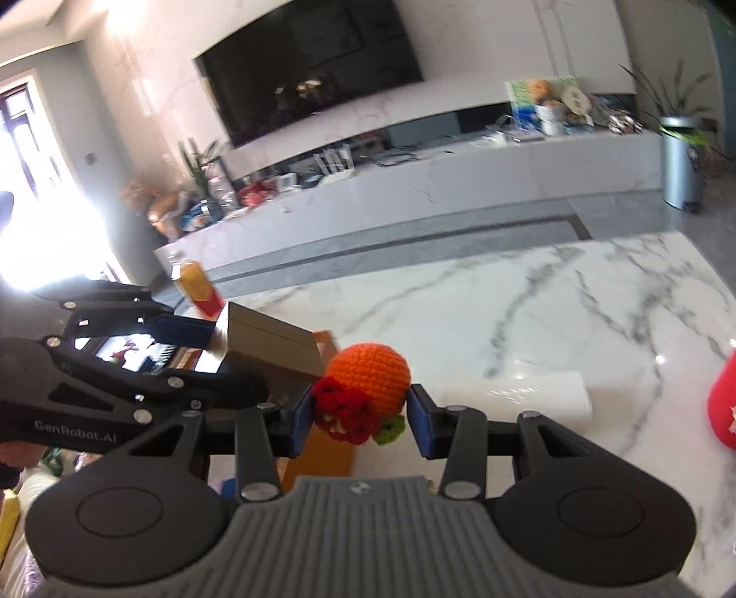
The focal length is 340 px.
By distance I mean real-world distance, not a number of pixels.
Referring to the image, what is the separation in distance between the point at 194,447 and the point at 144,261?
302.0 cm

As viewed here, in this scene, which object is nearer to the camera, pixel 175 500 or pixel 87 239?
pixel 175 500

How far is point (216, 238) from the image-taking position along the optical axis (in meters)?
2.17

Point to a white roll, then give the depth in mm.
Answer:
[515, 391], 318 mm

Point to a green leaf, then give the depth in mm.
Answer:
(391, 428), 125 mm

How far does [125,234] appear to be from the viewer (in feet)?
7.48

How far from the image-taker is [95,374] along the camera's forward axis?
0.363ft

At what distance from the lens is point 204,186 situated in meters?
2.06

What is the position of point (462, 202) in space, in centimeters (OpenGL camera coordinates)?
(51.3, 54.9, -165.6)

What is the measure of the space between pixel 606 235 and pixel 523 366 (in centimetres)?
118.3

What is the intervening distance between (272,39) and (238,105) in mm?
461

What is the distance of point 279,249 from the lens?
211.6 centimetres

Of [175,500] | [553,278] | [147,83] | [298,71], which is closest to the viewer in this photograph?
[175,500]

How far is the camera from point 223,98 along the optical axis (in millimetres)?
1663

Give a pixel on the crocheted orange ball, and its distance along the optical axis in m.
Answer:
(375, 373), 0.121 m

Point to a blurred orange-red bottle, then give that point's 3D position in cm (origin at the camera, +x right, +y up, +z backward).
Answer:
(198,288), at (-34.3, 4.6, -66.5)

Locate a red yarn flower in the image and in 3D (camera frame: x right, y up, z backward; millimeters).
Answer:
(343,412), at (-7, -35, -115)

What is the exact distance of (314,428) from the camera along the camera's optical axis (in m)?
0.29

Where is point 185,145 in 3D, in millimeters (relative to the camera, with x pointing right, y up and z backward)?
(-1212, 1130, -1947)

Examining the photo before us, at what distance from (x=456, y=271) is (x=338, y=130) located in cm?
157.8

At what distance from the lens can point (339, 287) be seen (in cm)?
66.1

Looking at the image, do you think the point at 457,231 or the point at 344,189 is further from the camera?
the point at 344,189
